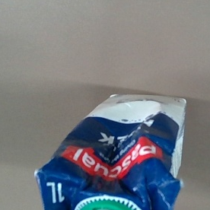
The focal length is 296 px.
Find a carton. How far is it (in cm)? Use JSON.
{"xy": [117, 158], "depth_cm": 13.9}
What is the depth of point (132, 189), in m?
0.114
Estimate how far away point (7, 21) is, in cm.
30.7
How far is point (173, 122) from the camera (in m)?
0.192
